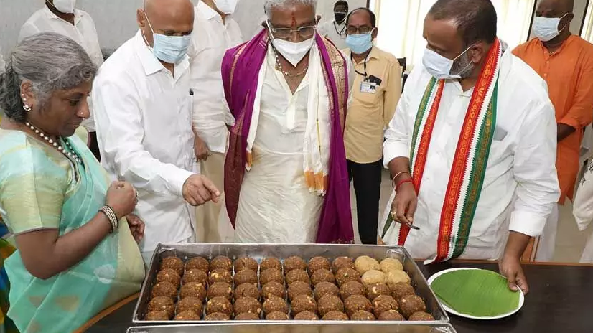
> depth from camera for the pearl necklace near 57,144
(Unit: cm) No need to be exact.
Roughly 144 centimeters.
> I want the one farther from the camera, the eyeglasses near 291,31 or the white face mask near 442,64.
Looks like the eyeglasses.
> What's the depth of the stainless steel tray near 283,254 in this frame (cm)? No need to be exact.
Roughly 170 centimeters from the viewpoint.
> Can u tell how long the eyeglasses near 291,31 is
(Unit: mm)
139 millimeters end to end.
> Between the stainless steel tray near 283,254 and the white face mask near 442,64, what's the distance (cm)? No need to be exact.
Around 68 centimeters, point to point.
